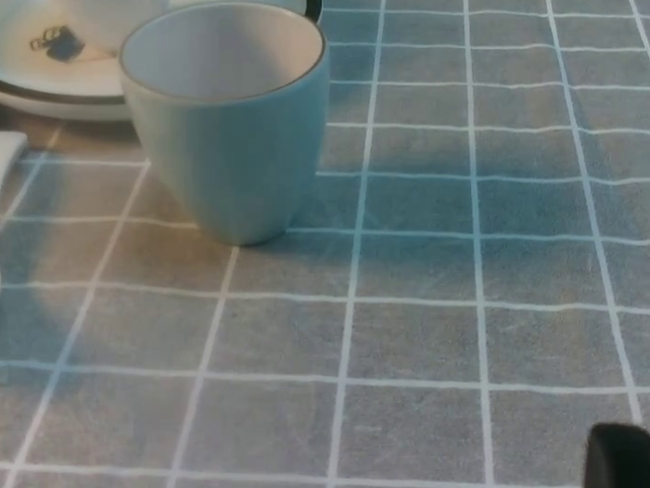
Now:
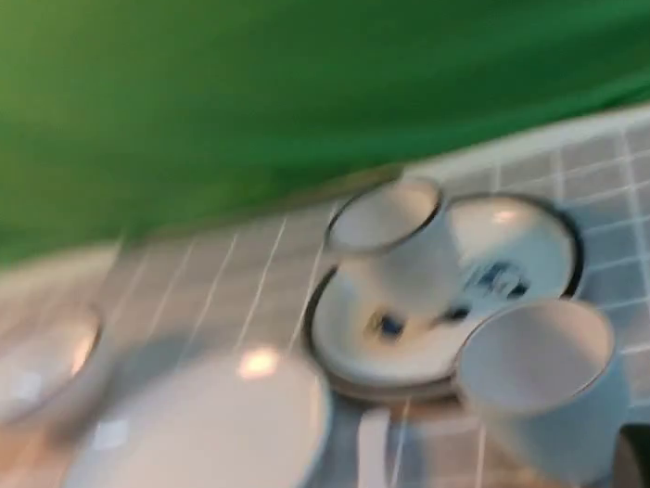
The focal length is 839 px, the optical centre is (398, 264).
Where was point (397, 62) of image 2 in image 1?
out of view
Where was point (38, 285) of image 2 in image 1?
out of view
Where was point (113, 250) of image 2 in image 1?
out of view
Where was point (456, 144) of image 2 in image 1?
out of view
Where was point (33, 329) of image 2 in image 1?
out of view
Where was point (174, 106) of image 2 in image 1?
out of view
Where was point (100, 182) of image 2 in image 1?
out of view
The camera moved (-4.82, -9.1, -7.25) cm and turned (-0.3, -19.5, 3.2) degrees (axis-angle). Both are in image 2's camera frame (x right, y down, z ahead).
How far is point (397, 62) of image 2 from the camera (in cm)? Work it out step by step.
Same point in image 1: out of view, so can't triangulate
Depth ~ 70.7 cm
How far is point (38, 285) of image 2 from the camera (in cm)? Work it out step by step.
Same point in image 1: out of view, so can't triangulate
Depth ~ 63.7 cm
